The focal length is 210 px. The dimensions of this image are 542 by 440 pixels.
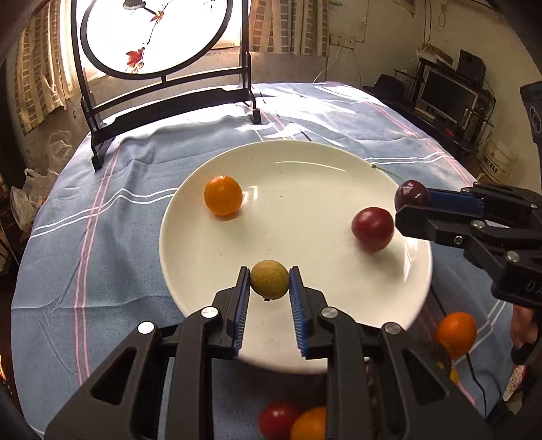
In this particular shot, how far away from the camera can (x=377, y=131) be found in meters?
0.389

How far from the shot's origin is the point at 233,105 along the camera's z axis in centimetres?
45.3

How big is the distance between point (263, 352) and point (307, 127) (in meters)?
0.382

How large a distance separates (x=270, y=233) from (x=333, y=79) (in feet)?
4.166

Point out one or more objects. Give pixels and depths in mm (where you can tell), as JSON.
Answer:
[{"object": "white plate", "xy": [298, 358]}, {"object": "black cable", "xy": [474, 372]}, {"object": "small yellow-green fruit", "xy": [269, 284], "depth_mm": 110}, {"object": "dark cherry", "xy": [410, 194], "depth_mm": 101}, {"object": "small orange fruit", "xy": [223, 195], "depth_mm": 196}, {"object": "black-framed round bird screen", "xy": [162, 50]}]

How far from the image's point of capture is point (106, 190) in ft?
0.799

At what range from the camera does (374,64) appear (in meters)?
0.969

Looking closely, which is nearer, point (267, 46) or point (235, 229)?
point (235, 229)

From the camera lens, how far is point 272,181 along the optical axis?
245mm

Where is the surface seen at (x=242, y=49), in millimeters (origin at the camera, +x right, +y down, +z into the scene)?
(-54, -353, 314)

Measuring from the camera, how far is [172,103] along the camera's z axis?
1.126 feet

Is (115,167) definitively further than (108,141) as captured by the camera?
No

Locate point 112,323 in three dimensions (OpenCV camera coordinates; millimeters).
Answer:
(-143, 93, 134)

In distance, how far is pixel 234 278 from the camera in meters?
0.168

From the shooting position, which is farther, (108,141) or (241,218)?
(108,141)

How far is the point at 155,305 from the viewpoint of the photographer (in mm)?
144

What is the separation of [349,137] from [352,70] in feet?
3.608

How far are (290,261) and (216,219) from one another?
8.5 cm
